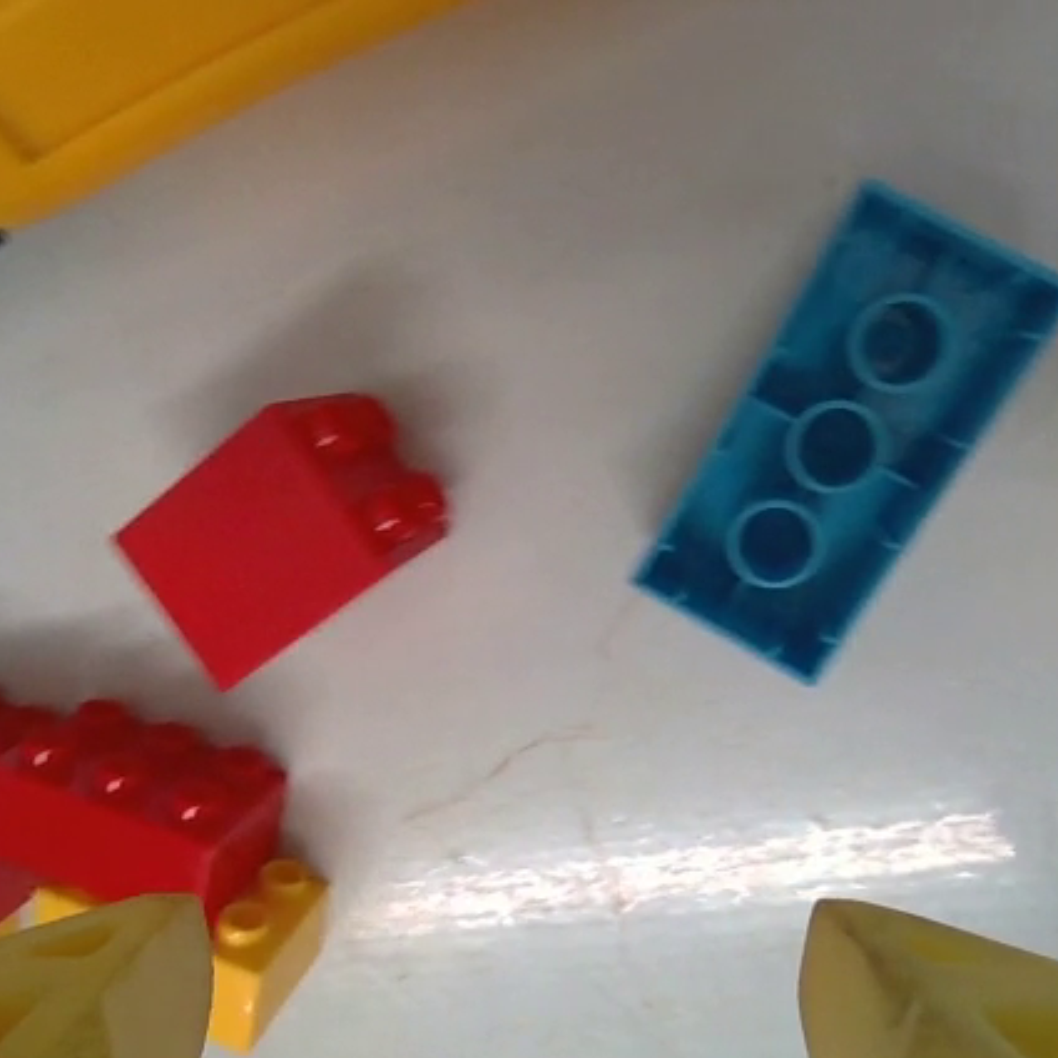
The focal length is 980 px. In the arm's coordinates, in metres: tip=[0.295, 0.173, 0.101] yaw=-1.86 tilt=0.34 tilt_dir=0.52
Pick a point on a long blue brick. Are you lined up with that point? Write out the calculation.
Long blue brick: at (852, 431)
Going straight down, the gripper lands at: (626, 675)
Error right in the picture ~ 0.033 m
Error up in the picture ~ 0.045 m
Picture right, in the arm's axes = (cos(yaw), sin(yaw)) = (cos(-1.86), sin(-1.86)) = (-0.285, -0.958)
Picture up, in the arm's axes = (-sin(yaw), cos(yaw)) = (0.958, -0.285)
Move = error right * picture right + error up * picture up = 0.033 * (-0.285, -0.958) + 0.045 * (0.958, -0.285) = (0.034, -0.044) m
Goal = tip + move = (0.295, 0.173) + (0.034, -0.044) = (0.329, 0.129) m
Distance to move = sqrt(0.034**2 + (-0.044)**2) = 0.056 m
Lined up (within 0.02 m)? 0.056 >= 0.02, so no
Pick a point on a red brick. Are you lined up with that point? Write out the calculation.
Red brick: at (280, 529)
Going straight down, the gripper lands at: (626, 675)
Error right in the picture ~ -0.049 m
Error up in the picture ~ 0.029 m
Picture right, in the arm's axes = (cos(yaw), sin(yaw)) = (cos(-1.86), sin(-1.86)) = (-0.285, -0.958)
Picture up, in the arm's axes = (-sin(yaw), cos(yaw)) = (0.958, -0.285)
Move = error right * picture right + error up * picture up = -0.049 * (-0.285, -0.958) + 0.029 * (0.958, -0.285) = (0.042, 0.039) m
Goal = tip + move = (0.295, 0.173) + (0.042, 0.039) = (0.337, 0.212) m
Distance to move = sqrt(0.042**2 + 0.039**2) = 0.057 m
Lined up (within 0.02 m)? 0.057 >= 0.02, so no
